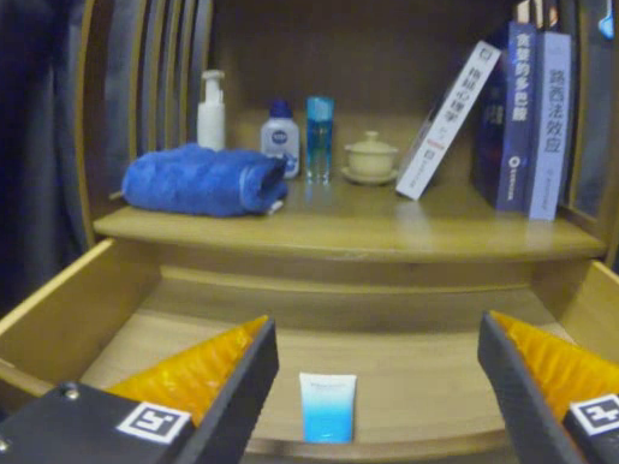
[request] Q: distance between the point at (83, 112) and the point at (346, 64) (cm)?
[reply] 43.7 centimeters
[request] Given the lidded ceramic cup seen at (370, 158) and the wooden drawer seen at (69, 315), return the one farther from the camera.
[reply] the lidded ceramic cup
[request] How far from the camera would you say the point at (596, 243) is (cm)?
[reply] 32.0 centimeters
